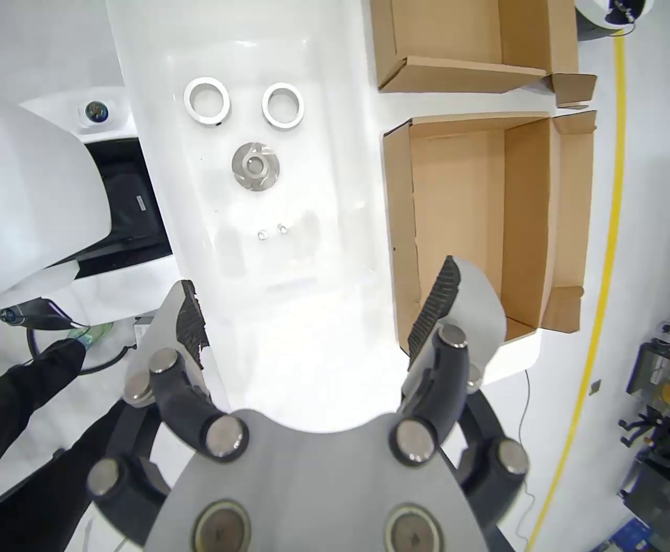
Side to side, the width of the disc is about 55 millimeters.
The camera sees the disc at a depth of 292 millimeters.
